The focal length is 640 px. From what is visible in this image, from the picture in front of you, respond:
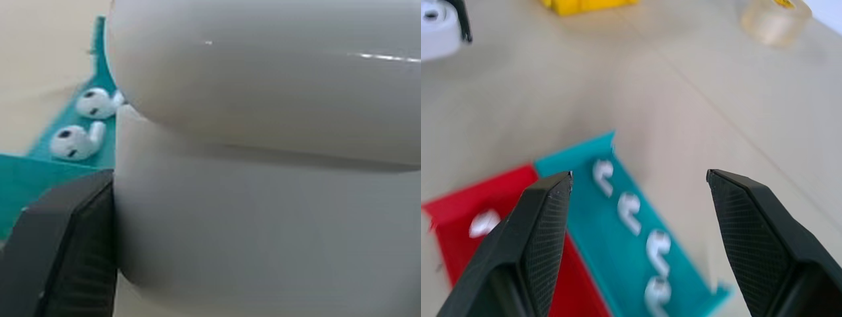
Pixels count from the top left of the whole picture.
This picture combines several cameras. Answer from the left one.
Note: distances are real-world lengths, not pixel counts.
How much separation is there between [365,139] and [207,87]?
2.0 cm

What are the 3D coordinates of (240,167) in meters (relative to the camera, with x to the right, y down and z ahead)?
(0.004, 0.001, 0.083)

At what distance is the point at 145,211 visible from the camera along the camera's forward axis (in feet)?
0.285

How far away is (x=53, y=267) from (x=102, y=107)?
0.823 feet

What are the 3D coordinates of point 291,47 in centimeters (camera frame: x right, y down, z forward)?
(0.9, -1.3, 7.2)

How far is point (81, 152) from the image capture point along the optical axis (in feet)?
0.897

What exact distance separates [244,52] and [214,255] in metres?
0.029

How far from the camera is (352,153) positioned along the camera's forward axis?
0.256ft

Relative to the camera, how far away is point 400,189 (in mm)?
81

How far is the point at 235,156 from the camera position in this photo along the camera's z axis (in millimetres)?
82

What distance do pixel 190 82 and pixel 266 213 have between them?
0.069 ft

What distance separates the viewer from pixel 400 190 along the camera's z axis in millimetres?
81

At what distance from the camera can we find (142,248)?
88mm

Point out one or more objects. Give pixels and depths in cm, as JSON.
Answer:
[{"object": "case", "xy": [326, 152], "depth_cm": 7.8}]

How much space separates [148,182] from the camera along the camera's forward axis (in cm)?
8.6
